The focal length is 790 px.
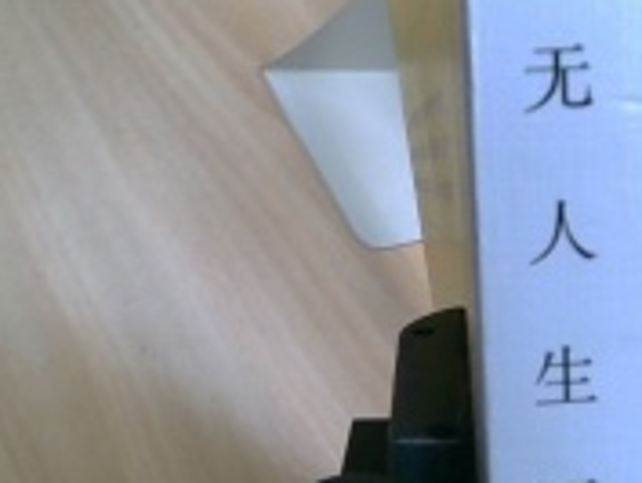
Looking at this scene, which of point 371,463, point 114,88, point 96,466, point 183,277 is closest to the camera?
point 371,463

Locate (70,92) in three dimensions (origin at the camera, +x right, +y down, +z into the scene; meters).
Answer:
(-0.076, -0.046, 0.269)

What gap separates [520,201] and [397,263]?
0.772ft

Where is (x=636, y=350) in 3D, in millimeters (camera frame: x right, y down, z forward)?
(25, 9, 60)

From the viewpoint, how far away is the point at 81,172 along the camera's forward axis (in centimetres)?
25.3

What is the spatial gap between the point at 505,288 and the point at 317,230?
0.226 meters

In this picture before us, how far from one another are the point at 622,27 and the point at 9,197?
20.9 cm

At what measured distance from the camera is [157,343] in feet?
0.754

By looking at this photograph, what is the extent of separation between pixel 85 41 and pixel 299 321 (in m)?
0.118

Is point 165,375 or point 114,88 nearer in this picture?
point 165,375

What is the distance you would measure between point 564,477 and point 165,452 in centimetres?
16.5

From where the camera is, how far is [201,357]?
0.766 ft

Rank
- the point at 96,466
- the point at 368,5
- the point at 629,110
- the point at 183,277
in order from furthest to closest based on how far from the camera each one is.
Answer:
the point at 368,5 → the point at 183,277 → the point at 96,466 → the point at 629,110

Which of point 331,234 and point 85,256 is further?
point 331,234

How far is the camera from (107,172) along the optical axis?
0.845 ft

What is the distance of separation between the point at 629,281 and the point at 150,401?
7.03 inches

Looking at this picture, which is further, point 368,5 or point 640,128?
point 368,5

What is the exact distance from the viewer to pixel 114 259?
24.0cm

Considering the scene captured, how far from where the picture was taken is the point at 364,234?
0.967ft

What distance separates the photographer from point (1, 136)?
0.812 ft

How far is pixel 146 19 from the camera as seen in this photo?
1.004 feet

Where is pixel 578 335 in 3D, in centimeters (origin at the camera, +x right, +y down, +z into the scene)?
(2.1, 0.7, 6.0)

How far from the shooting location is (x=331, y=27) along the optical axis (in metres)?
0.317
